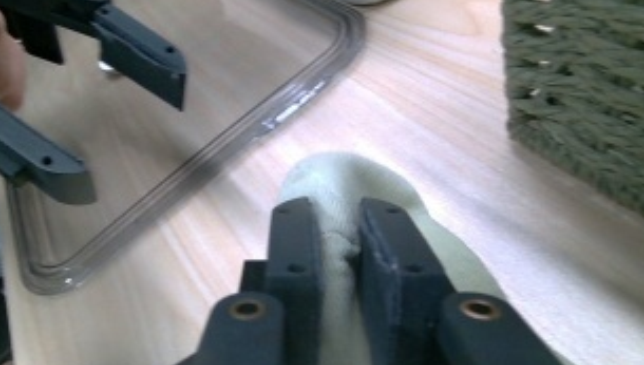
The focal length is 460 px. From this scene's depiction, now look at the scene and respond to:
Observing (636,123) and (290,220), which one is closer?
(290,220)

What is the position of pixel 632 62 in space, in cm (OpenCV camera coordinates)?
(6.6, -2.5, 10.3)

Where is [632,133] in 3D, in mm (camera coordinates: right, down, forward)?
(74, -11, 115)

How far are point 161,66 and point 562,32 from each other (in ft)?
0.405

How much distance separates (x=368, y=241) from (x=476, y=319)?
0.028 m

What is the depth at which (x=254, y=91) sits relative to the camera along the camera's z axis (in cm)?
22.7

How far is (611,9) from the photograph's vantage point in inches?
3.92

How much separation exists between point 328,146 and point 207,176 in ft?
0.183

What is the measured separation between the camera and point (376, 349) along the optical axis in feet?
0.256

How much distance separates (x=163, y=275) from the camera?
0.179 m

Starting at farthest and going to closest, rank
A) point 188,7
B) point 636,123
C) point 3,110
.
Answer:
point 188,7, point 3,110, point 636,123

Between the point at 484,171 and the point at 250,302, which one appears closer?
the point at 250,302

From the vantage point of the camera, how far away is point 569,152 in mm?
138

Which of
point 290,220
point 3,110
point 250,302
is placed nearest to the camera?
point 250,302

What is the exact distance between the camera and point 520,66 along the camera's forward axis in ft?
0.431

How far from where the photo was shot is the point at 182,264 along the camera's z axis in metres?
0.179

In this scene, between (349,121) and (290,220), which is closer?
(290,220)

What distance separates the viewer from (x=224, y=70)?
0.813ft

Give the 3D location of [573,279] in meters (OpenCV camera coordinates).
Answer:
(0.067, 0.026, 0.126)

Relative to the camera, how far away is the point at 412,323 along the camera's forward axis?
0.071m

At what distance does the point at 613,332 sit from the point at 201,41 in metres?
0.249

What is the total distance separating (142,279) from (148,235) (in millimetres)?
22

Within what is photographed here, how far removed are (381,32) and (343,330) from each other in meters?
0.167
